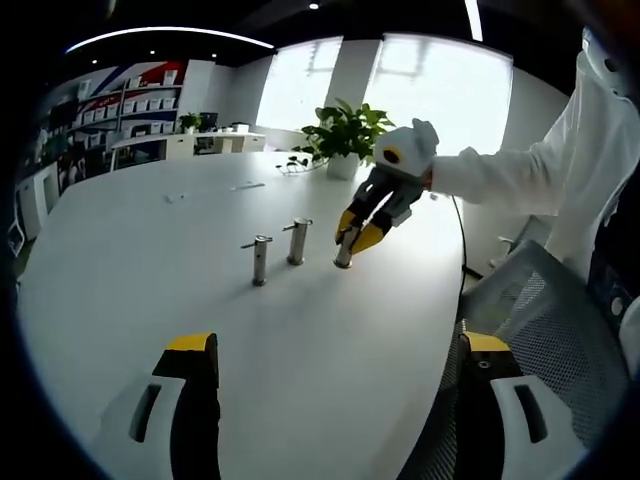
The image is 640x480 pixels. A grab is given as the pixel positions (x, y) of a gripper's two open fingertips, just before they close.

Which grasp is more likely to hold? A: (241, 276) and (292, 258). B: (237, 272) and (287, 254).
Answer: B

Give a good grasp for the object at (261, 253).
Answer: [[235, 262], [284, 260]]

